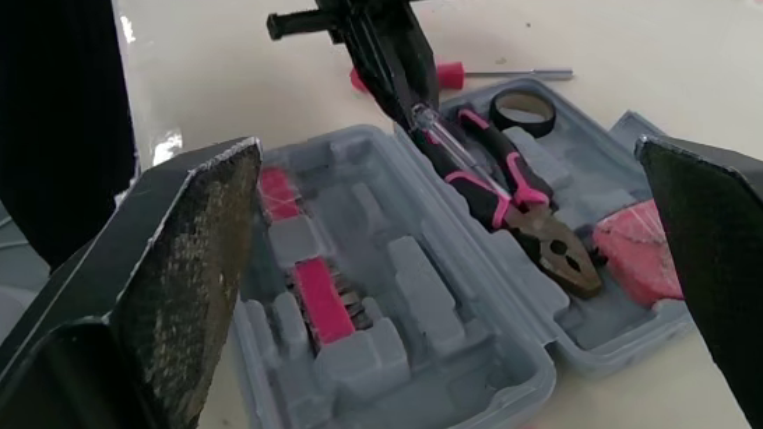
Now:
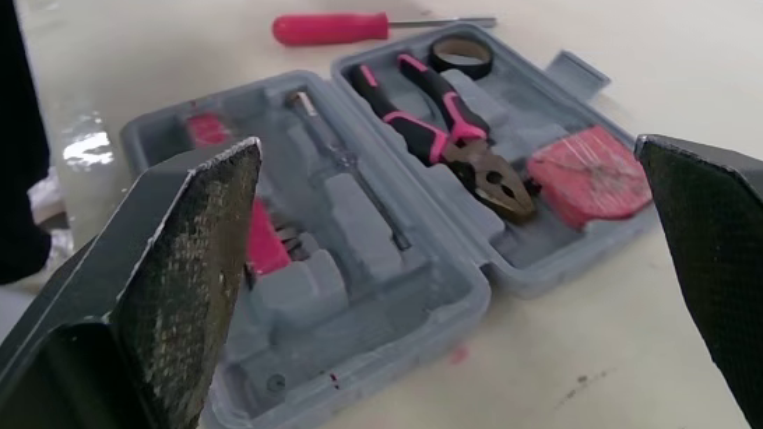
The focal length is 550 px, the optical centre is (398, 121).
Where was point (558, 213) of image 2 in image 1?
[625, 289]
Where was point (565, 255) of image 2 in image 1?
[634, 340]
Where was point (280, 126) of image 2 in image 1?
[344, 182]
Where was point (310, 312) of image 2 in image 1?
[369, 380]
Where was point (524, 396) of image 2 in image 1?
out of view
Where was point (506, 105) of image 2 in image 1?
[570, 167]
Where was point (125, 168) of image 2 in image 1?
hidden
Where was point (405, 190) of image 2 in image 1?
[469, 258]
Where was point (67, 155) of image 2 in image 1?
hidden
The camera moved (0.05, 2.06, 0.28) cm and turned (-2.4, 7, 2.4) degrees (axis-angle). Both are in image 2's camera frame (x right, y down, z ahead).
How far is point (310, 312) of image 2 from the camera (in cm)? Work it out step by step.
In image 1: (369, 380)
Lens distortion: small
With the camera's turn undone = (369, 380) rotated by (2.4, -7, -2.4) degrees = (312, 358)
Parallax in y = 358 − 312 = 46 px
Pixels from centre = 358 − 121 = 237 px
Depth = (focal length × move down − pixels from centre × move ahead) / parallax = (550 × 2.06 − 237 × 0.28) / 46 = (1133 − 66.36) / 46 = 1066.64 / 46 = 23.2 cm
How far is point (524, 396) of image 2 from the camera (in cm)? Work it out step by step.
In image 1: out of view, so can't triangulate
Depth ≈ 21.6 cm
